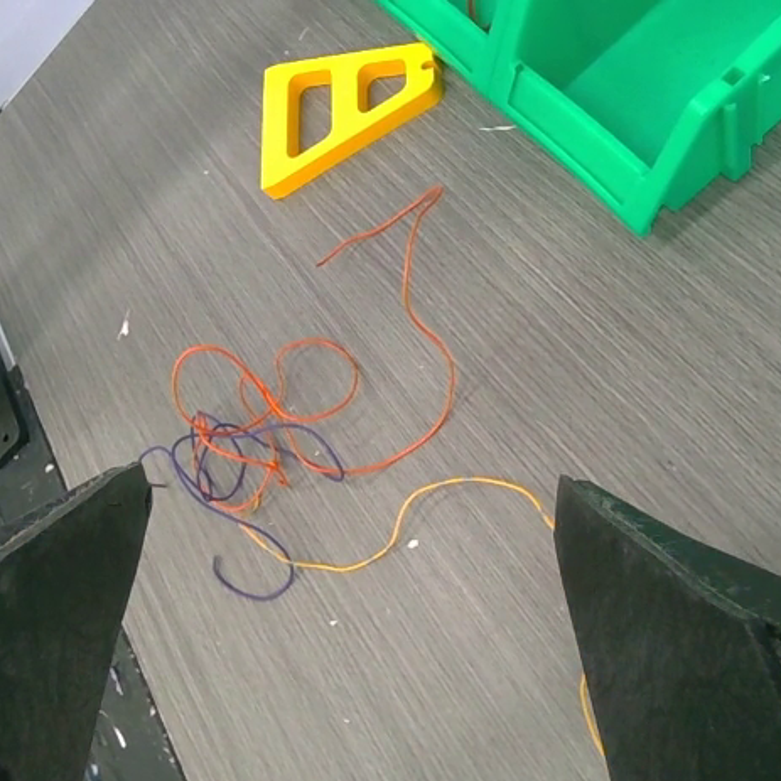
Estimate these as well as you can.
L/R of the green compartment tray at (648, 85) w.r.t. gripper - right
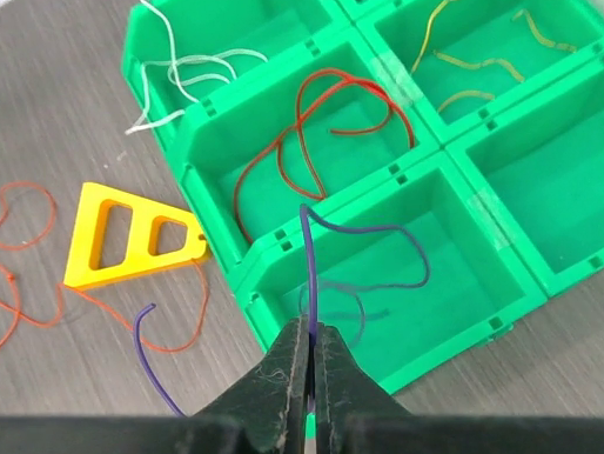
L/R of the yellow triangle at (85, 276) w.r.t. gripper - left
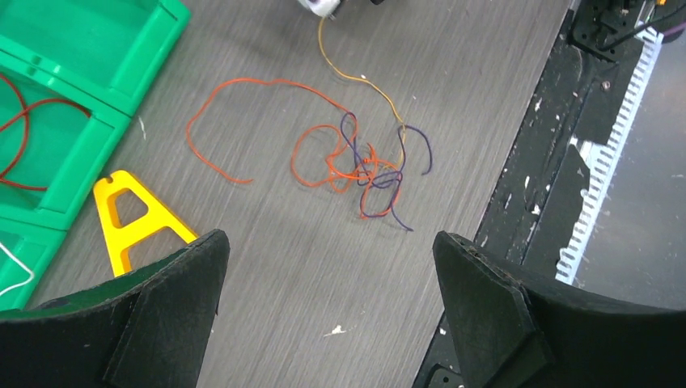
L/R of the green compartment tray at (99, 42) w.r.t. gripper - left
